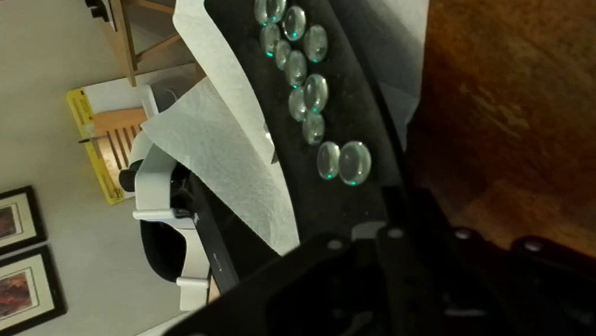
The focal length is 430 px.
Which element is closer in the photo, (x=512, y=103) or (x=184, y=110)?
(x=512, y=103)

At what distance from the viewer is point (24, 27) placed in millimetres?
2120

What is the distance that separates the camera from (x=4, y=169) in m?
2.29

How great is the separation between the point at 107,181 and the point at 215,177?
2.22 meters

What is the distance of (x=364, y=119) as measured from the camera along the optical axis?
174 millimetres

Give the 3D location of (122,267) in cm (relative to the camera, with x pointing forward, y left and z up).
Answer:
(210.4, 83.8, -47.6)

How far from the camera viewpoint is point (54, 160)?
238.9 cm

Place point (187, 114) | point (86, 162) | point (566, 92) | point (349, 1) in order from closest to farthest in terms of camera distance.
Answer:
point (566, 92) → point (349, 1) → point (187, 114) → point (86, 162)

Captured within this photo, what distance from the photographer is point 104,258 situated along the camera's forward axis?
6.968 ft

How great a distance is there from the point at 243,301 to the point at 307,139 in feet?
0.41

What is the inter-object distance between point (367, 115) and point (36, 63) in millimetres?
2464

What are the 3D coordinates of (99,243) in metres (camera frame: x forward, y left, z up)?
(2.182, 0.981, -0.377)

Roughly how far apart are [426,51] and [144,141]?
37.6 centimetres

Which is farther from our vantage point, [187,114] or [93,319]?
[93,319]

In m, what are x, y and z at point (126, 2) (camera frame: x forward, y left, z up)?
(1.501, 0.584, 0.567)

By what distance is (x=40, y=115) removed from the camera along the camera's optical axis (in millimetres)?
2287

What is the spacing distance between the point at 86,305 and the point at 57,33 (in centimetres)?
132.1

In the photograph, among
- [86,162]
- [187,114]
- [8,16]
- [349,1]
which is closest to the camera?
[349,1]

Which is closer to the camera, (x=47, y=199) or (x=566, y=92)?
(x=566, y=92)

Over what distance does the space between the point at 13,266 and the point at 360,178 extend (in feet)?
7.72

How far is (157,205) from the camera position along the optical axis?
39.0 centimetres

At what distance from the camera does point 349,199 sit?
0.618ft

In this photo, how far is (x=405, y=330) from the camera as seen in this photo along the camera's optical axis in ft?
0.26
